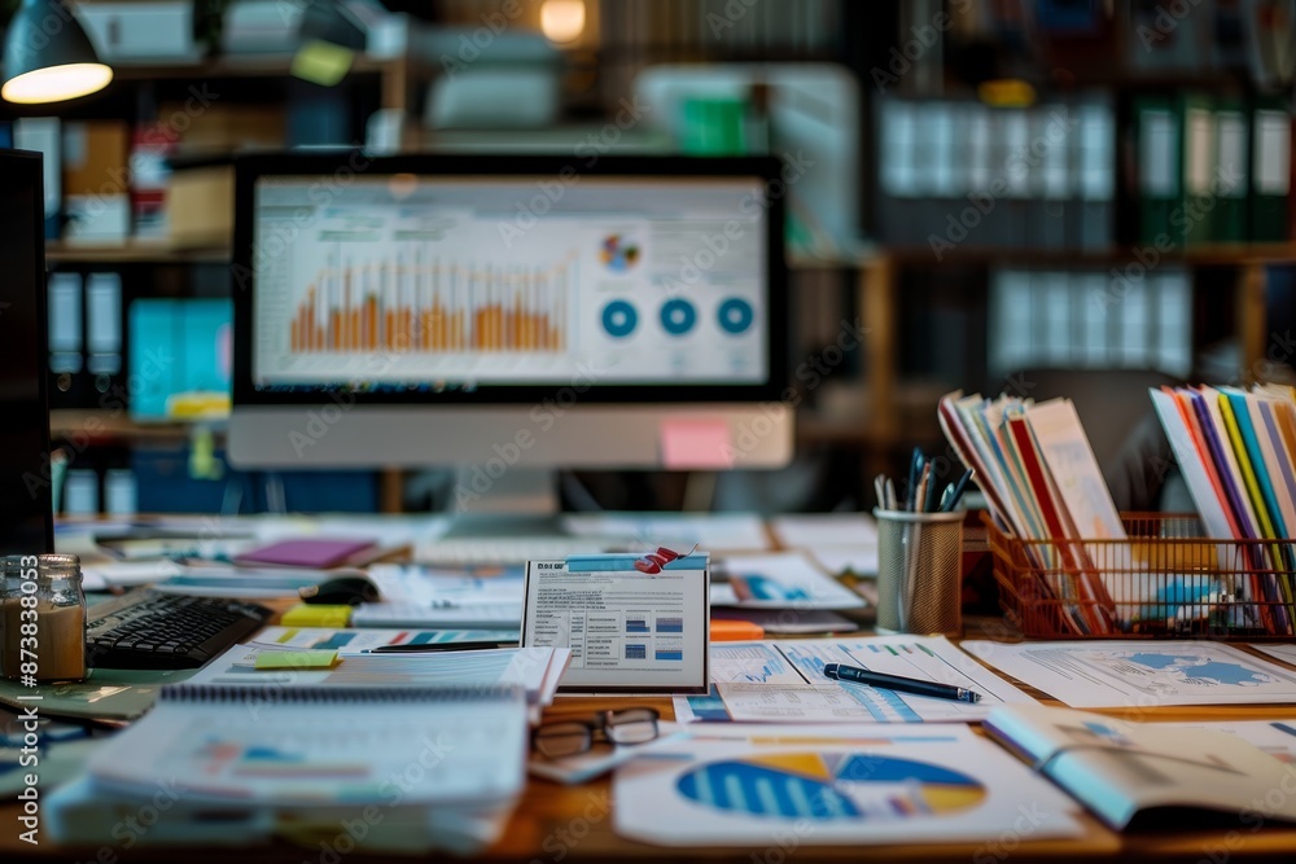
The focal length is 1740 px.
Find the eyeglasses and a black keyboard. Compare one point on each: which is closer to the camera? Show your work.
Eyeglasses: at (595, 731), depth ≈ 120.0 cm
Black keyboard: at (166, 630), depth ≈ 141.7 cm
Compare the depths: 120.0 < 141.7
Closer: eyeglasses
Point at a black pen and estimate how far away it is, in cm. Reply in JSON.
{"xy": [900, 683], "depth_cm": 131.0}
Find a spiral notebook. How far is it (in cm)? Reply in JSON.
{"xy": [324, 745], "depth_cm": 107.3}
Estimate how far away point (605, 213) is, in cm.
201.3
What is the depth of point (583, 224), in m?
2.014
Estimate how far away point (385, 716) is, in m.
1.111
